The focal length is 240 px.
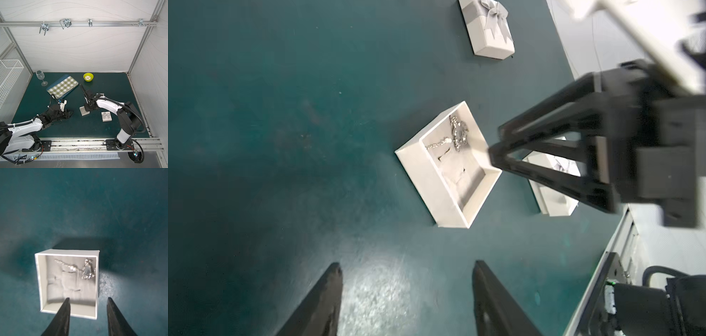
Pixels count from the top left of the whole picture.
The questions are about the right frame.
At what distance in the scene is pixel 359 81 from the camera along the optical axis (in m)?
0.17

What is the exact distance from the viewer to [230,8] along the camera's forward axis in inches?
4.70

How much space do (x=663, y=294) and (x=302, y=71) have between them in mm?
491

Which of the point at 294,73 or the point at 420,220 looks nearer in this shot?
the point at 294,73

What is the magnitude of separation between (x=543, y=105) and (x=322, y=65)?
0.17 m

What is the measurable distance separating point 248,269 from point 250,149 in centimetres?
5.8

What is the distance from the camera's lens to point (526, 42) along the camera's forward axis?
1.412 feet

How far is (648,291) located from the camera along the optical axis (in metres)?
0.38

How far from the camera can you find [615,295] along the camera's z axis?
0.40 meters

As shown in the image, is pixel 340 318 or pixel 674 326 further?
pixel 674 326

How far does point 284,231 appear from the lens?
126mm

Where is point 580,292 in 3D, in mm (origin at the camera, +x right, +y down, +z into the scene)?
(187, 154, 365)

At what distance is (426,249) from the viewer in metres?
0.19

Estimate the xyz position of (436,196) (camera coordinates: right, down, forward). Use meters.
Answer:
(-0.002, 0.020, 0.191)

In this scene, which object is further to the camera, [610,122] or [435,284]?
[435,284]

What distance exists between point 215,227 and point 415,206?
0.12 meters

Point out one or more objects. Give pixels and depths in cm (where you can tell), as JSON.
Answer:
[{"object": "grey bow", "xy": [493, 12], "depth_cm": 30.8}, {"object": "silver necklace", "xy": [454, 132]}]

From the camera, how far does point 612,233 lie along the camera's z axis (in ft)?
1.70
